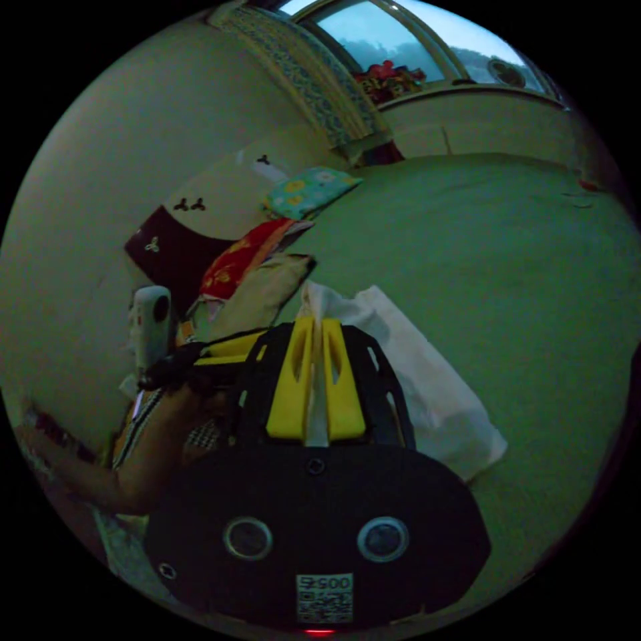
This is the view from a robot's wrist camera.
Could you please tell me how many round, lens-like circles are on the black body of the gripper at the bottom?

There are two round, lens-like circles on it.

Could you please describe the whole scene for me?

This fisheye view shows a dimly lit room with a large green surface that looks like a bed, and a window with a patterned curtain at the top. Several pillows or folded fabrics lie along the left side. In the foreground, a black gripper with yellow jaws is holding a piece of white fabric, and a person's arm is visible at the lower left.

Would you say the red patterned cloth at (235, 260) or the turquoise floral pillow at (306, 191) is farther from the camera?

The turquoise floral pillow.

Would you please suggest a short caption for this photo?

Gripper holding white fabric in a dim bedroom

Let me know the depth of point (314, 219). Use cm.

121.7 centimeters.

